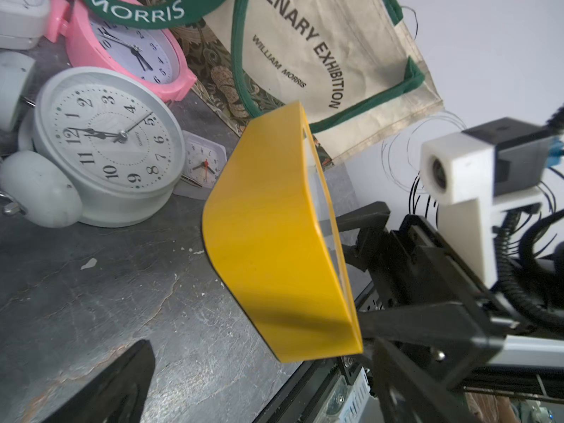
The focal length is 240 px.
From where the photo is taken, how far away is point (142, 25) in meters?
0.213

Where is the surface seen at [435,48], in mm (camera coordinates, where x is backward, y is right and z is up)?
(-605, 365, 367)

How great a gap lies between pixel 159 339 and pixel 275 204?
0.639ft

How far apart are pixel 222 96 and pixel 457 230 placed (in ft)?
1.021

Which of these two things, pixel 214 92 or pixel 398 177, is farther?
pixel 398 177

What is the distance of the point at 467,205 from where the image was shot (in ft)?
0.474

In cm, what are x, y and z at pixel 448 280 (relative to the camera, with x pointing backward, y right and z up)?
(-15.1, 10.0, -3.9)

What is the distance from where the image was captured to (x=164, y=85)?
234 mm

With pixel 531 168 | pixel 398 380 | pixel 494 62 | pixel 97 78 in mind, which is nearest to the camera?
pixel 398 380

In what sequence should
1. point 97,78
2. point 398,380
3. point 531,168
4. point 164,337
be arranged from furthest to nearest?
point 164,337 → point 97,78 → point 531,168 → point 398,380

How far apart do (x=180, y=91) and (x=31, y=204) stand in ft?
0.607

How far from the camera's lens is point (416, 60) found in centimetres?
24.3

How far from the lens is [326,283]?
80 millimetres

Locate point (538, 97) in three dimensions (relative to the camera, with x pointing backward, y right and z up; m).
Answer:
(-0.521, 0.511, 0.214)

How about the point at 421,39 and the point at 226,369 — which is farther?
the point at 421,39

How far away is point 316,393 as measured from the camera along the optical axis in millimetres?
325

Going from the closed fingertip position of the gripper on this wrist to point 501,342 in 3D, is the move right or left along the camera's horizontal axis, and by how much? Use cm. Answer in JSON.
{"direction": "right", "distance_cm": 11.9}

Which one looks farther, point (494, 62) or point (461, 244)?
point (494, 62)

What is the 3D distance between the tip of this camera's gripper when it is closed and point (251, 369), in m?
0.200

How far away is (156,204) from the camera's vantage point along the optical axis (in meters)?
0.206

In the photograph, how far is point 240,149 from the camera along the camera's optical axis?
106mm

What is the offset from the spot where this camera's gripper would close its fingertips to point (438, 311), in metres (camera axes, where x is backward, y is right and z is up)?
(-0.042, 0.093, 0.000)

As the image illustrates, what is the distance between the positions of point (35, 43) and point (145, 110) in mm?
95

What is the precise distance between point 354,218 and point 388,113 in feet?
0.593

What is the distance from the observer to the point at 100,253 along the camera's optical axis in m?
0.180

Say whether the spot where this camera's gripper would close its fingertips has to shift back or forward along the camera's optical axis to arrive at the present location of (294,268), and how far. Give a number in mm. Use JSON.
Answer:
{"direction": "back", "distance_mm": 19}

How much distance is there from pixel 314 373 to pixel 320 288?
31.4cm
